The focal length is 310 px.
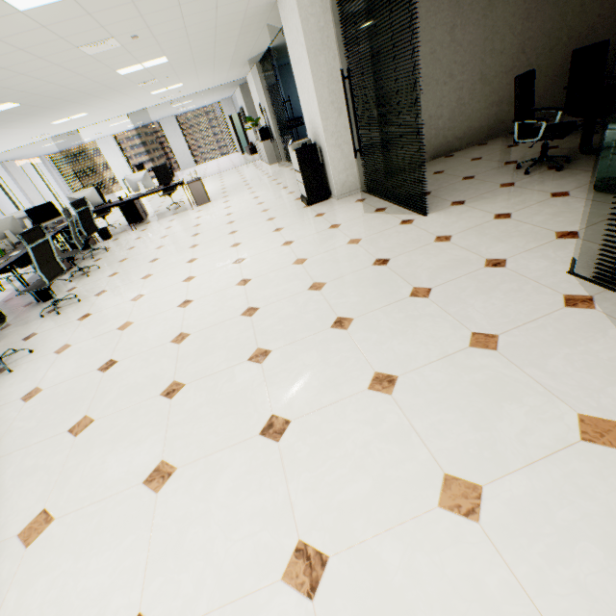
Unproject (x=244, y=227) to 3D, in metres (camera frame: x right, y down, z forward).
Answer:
(-1.18, -1.51, 5.78)

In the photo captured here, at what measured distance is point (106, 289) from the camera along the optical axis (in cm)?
498

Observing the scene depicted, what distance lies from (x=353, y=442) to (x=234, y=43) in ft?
27.4

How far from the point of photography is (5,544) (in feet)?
5.85

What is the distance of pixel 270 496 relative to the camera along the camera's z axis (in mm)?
1609

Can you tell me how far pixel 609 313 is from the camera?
200 centimetres

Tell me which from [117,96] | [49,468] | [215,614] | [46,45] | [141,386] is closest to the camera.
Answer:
[215,614]

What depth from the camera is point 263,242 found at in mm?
4855

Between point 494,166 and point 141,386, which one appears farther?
point 494,166

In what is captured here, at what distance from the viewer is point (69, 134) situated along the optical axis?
12.6m

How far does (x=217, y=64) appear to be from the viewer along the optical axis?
8289mm

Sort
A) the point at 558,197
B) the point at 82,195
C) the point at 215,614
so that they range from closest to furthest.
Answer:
the point at 215,614 < the point at 558,197 < the point at 82,195

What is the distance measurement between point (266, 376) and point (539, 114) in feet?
25.9

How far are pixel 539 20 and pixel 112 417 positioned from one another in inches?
347

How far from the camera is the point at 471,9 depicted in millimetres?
5141

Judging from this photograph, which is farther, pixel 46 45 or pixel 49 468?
pixel 46 45

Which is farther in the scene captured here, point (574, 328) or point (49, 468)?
point (49, 468)

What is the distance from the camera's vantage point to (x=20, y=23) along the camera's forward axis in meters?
3.17

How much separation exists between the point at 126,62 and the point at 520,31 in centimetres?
708

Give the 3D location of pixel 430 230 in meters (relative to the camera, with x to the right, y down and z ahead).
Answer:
(1.45, -0.92, 3.65)

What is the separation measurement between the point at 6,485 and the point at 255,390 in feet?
6.00

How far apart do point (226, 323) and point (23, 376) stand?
234 centimetres

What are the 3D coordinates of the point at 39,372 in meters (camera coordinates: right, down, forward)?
(-2.90, 0.69, 3.33)
